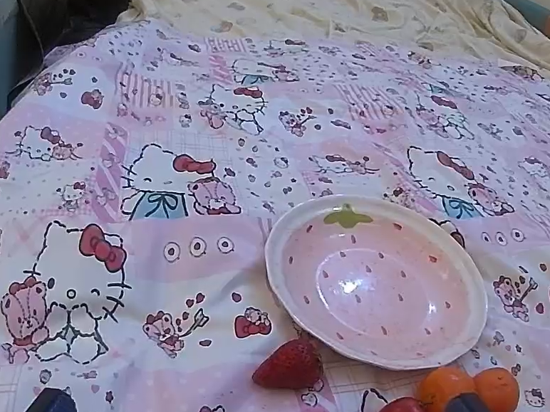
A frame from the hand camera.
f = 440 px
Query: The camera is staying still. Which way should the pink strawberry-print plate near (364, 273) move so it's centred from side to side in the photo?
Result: left
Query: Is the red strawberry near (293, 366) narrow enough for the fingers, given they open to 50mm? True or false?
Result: True.
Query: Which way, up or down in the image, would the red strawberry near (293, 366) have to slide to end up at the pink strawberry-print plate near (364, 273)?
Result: up
